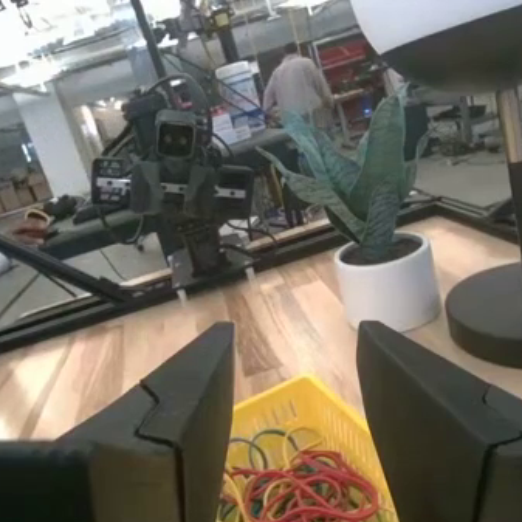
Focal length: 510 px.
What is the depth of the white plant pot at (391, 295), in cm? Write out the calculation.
Physical size ≈ 9.1 cm
Opposite edges: (342, 293), (435, 276)
Size in the image = √((435 − 342)² + (293 − 276)²) = 95 px
Depth = focal length × physical size ÷ size in the image = 510 × 9.1 ÷ 95 = 48.9 cm
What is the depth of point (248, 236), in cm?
87.6
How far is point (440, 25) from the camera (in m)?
0.33
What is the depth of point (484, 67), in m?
0.34
